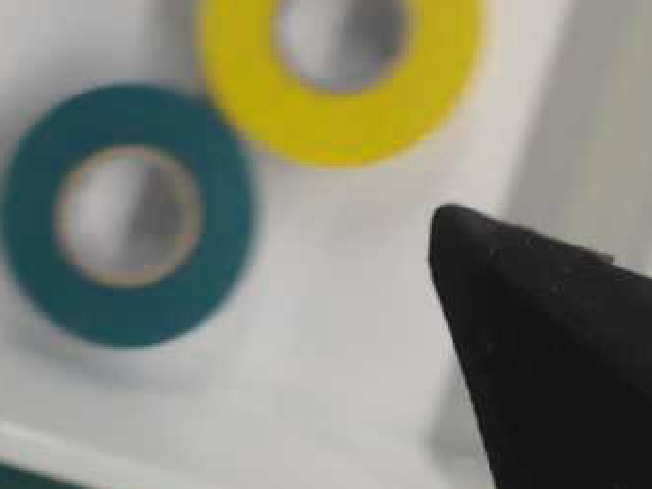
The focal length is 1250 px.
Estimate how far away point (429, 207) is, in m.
0.350
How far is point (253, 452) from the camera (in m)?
0.340
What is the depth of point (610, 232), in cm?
32.8
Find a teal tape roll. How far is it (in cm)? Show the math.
Location: (152, 119)
Edges: (126, 84), (126, 345)
Size in pixels = 345 − 84 = 261 px
Actual size ≈ 7.0 cm
Depth = focal length × actual size / size in pixels = 1250 × 7.0 / 261 = 33.5 cm
